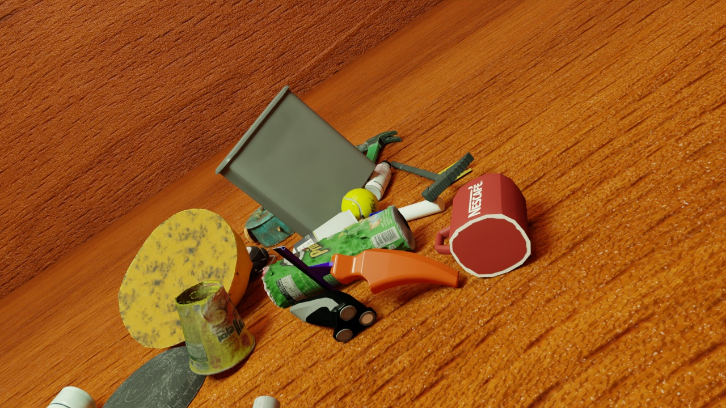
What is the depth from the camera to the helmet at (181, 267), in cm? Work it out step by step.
Edges: (123, 322), (242, 241)
Real size across the view: about 25.7 cm
Size in the image = sqrt((242 - 123)^2 + (322 - 241)^2) = 144 px
Focal length: about 520 px
Distance = focal length * real size / size in the image = 520 * 25.7 / 144 = 92.8 cm
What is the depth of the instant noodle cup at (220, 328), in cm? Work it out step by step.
Edges: (184, 290), (231, 368)
Real size across the view: about 13.2 cm
Size in the image = sqrt((231 - 184)^2 + (368 - 290)^2) = 91 px
Distance = focal length * real size / size in the image = 520 * 13.2 / 91 = 75.4 cm
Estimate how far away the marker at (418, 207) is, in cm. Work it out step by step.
Edges: (401, 214), (444, 202)
Real size across the view: about 7.1 cm
Size in the image = sqrt((444 - 401)^2 + (214 - 202)^2) = 45 px
Distance = focal length * real size / size in the image = 520 * 7.1 / 45 = 82.0 cm
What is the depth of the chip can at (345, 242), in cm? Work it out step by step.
Edges: (265, 291), (408, 225)
Real size across the view: about 23.0 cm
Size in the image = sqrt((408 - 265)^2 + (291 - 225)^2) = 157 px
Distance = focal length * real size / size in the image = 520 * 23.0 / 157 = 76.2 cm
